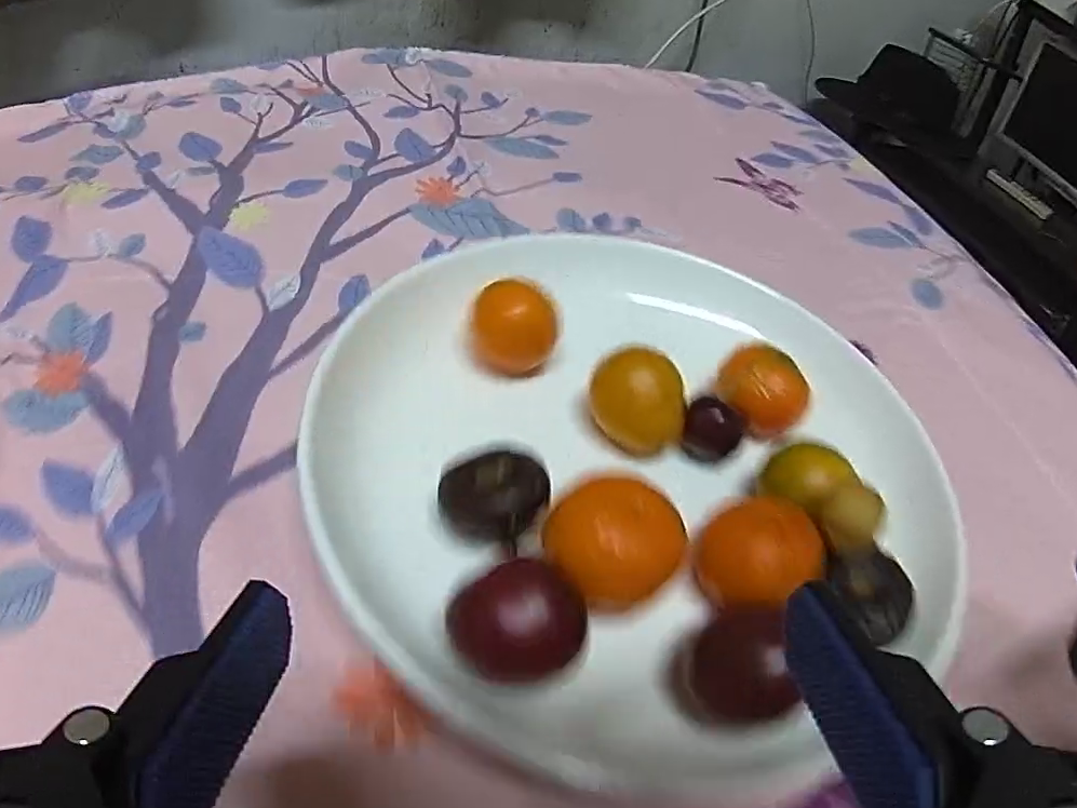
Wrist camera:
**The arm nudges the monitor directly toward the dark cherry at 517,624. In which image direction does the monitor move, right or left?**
left

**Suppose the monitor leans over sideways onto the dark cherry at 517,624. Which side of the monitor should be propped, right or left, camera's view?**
left

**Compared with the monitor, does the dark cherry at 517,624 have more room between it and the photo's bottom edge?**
no

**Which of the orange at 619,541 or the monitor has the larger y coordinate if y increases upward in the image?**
the monitor

